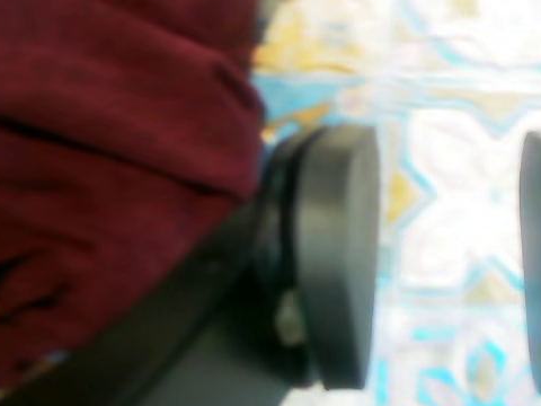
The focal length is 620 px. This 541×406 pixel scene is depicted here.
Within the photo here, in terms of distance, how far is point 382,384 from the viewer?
222 millimetres

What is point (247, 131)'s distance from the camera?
0.740 feet

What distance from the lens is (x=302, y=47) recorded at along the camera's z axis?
0.232m

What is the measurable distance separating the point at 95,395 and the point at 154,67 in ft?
0.571

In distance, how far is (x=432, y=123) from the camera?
0.222 m

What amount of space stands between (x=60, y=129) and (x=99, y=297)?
0.189 feet

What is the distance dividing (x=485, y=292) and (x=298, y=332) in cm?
14.2

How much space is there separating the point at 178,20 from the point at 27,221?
0.279 feet

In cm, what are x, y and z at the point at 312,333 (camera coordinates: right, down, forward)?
(0.7, 2.0, 9.5)

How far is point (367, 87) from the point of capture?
0.227 metres

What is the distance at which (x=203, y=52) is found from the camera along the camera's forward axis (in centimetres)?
22.6

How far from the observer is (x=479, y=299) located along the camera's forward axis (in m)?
0.217

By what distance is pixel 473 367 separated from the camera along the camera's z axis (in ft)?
0.710

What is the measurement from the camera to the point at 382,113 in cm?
22.6

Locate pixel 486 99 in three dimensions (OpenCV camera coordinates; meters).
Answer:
(0.079, -0.039, 0.219)

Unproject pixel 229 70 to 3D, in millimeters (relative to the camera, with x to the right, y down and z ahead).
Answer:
(-12, -46, 227)
